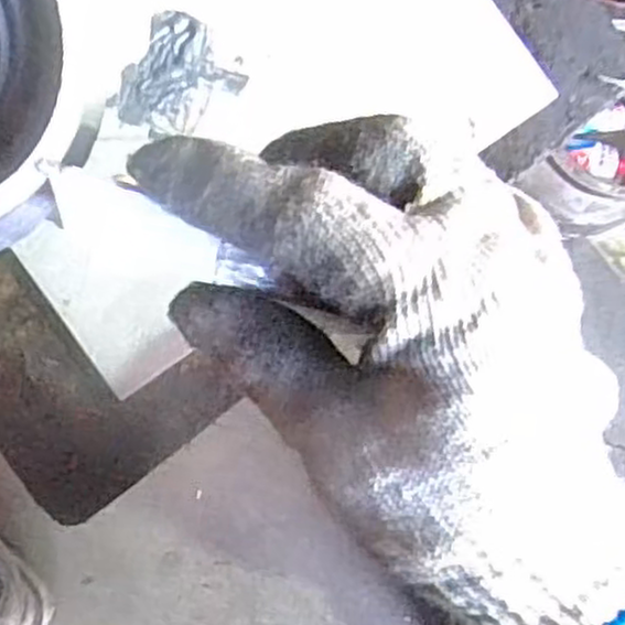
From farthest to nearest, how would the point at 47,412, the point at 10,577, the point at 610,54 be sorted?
the point at 10,577 > the point at 610,54 > the point at 47,412

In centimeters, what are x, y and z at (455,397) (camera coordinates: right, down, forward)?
(3.0, 1.8, 17.4)

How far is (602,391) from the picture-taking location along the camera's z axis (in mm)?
203

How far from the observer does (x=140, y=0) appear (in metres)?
0.472

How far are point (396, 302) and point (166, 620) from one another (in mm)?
627

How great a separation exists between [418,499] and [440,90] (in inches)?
13.79

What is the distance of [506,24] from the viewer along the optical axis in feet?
1.643

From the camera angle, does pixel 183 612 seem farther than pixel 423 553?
Yes

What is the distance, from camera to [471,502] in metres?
0.178

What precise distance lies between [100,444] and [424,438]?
1.017ft

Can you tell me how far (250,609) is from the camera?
73.4 cm

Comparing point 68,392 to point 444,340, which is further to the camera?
point 68,392

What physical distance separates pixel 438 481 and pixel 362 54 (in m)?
0.360

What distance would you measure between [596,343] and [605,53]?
36.2 cm

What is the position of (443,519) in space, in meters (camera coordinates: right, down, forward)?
(0.028, 0.045, 0.180)

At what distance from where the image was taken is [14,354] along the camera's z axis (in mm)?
459

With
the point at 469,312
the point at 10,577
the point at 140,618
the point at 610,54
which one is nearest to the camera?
the point at 469,312

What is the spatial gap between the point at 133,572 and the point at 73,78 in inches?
17.36

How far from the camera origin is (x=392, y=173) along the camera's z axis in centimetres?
19.1

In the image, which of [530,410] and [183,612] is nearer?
[530,410]

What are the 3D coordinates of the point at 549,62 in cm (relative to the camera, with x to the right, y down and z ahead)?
(14.3, -15.0, 50.8)

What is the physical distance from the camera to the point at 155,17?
474mm

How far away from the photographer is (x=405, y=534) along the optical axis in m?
0.186
